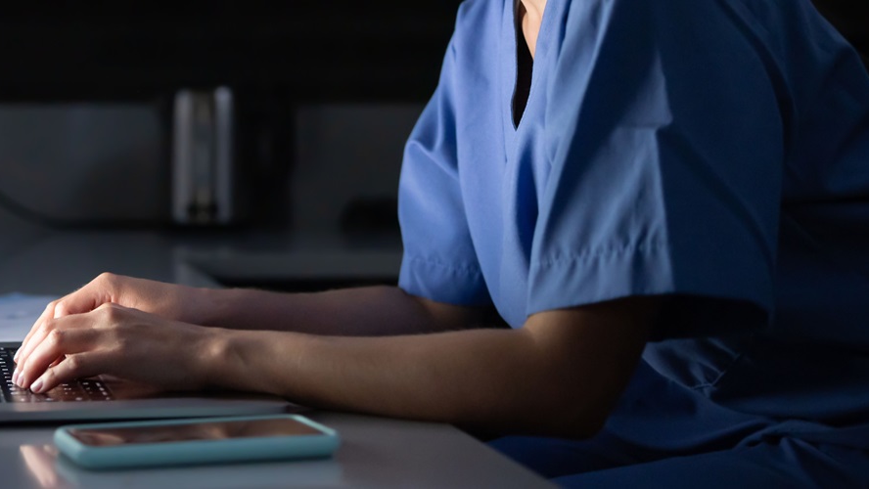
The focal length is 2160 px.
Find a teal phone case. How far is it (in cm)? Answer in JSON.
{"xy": [199, 445], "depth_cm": 104.5}
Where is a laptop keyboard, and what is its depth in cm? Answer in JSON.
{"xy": [0, 379], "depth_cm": 125.3}
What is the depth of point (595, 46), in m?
1.172
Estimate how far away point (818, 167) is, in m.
1.262
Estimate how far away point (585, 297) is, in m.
1.138
